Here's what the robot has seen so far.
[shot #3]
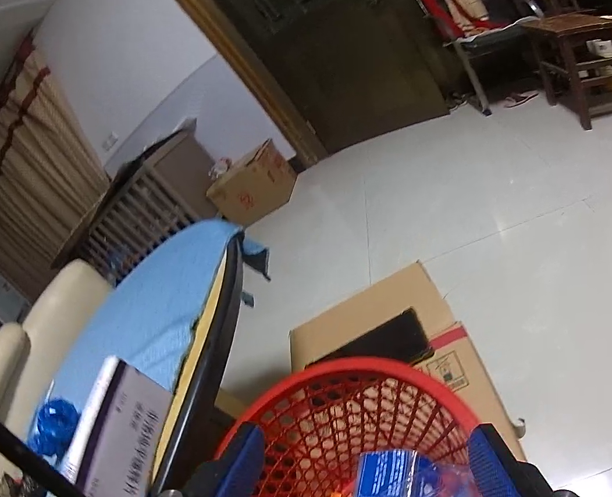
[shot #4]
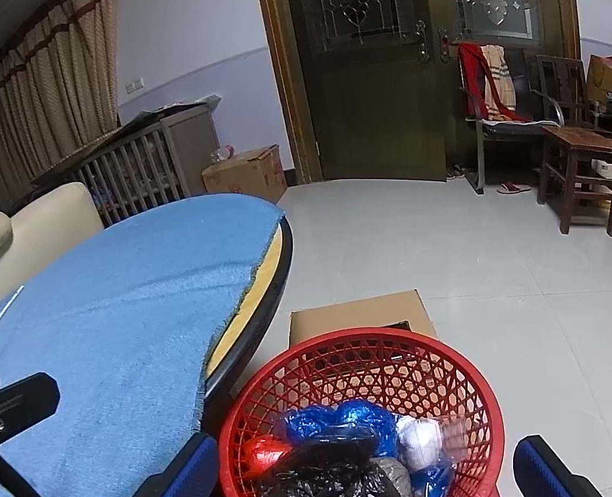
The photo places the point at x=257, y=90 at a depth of 251.8 centimetres.
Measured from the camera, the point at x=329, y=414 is 32.7 centimetres away.
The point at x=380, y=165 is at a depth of 254.6 centimetres.
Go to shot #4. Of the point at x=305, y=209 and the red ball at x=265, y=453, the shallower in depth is the red ball at x=265, y=453.
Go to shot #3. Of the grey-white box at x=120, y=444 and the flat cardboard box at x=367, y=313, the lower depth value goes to the grey-white box.
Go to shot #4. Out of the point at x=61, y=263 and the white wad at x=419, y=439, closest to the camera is the white wad at x=419, y=439.
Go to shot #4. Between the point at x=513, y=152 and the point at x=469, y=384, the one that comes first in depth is the point at x=469, y=384.
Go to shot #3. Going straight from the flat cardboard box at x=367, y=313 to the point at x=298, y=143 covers 230.1 centimetres.
